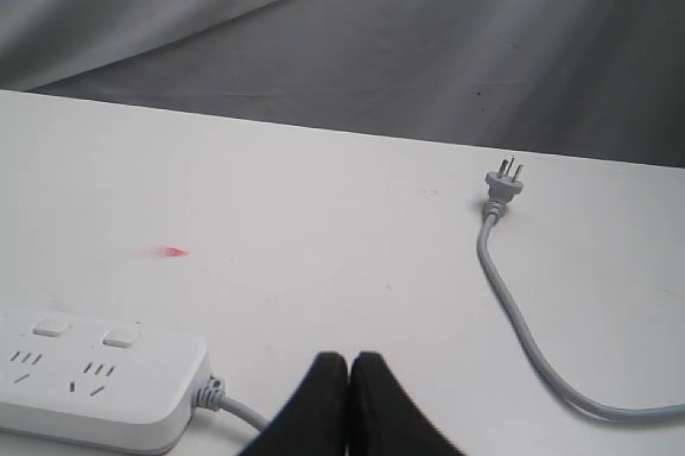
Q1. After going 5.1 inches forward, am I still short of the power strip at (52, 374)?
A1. Yes

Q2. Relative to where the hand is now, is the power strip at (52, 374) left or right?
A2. Left, I think.

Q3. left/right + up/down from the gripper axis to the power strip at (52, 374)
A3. Move 5.8 inches to the left and 3.4 inches down.

